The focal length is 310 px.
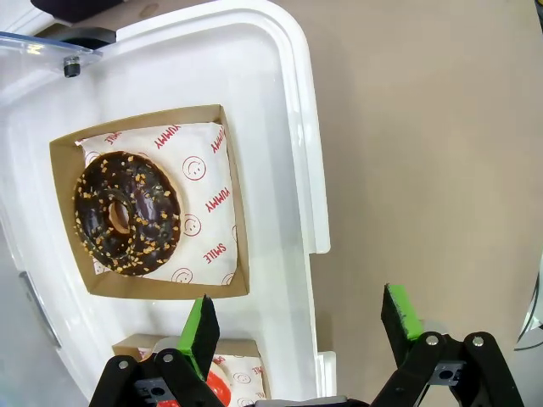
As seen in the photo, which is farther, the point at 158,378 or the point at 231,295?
the point at 231,295

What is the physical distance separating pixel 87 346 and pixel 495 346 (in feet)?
1.179

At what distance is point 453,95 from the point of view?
0.200m

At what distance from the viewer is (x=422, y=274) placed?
24.3 cm

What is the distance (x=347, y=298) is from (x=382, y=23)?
225 mm

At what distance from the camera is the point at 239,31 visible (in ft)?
0.590

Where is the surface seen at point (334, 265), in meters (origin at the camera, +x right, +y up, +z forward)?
(0.053, -0.048, 0.242)

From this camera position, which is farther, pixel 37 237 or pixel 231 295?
pixel 37 237

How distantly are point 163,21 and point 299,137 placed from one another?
122mm

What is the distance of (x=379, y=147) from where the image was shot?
21.5 centimetres

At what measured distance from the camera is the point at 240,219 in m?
0.215

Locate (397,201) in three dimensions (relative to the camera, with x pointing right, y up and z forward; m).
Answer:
(0.100, 0.004, 0.226)

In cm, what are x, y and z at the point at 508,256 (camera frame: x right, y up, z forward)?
(23.6, -4.9, 23.6)

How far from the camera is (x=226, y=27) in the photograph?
176 millimetres

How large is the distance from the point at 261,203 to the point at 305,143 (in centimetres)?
5.7

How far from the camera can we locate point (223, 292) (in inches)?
8.56

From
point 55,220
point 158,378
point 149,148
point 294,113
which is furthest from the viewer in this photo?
point 55,220

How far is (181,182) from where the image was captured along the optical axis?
8.65 inches

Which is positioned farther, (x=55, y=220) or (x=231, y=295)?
(x=55, y=220)

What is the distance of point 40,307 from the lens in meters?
0.250

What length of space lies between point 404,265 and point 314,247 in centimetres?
9.1

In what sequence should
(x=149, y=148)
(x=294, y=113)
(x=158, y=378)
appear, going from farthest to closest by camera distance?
(x=149, y=148)
(x=294, y=113)
(x=158, y=378)

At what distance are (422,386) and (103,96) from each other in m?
0.250
